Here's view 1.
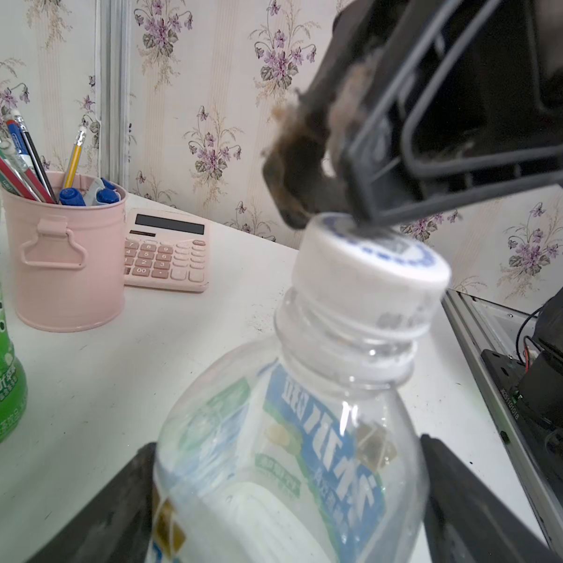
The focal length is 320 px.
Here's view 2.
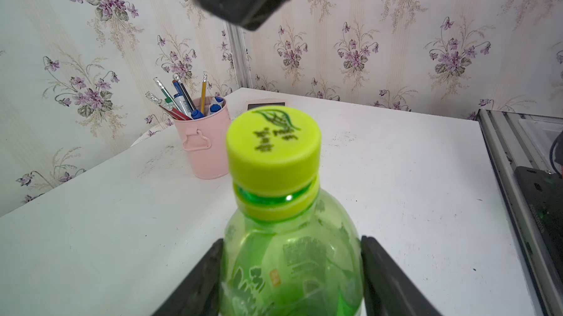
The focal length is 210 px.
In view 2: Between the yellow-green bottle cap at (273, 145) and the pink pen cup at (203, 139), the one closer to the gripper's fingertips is the yellow-green bottle cap.
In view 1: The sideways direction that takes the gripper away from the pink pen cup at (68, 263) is right.
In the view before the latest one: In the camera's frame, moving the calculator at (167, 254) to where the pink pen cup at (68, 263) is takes 1.7 centimetres to the left, 1.8 centimetres down and 16.2 centimetres back.
